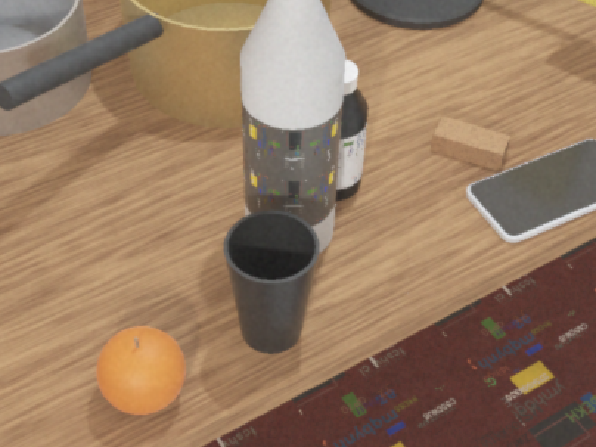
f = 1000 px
- the cup at (272, 258)-the surface at (548, 163) closer to camera: the cup at (272, 258)
- distance the surface at (146, 373) to the phone at (552, 189): 40.7 cm
- depth reading for the bottle at (292, 84): 70.1 cm
- camera-to-phone at (552, 189) distance: 89.3 cm
- deeper object, the surface at (404, 78) vs the surface at (146, 373): the surface at (404, 78)
- larger camera distance the surface at (40, 126) or the surface at (263, 49): the surface at (40, 126)
- the surface at (484, 223) camera distance: 87.5 cm
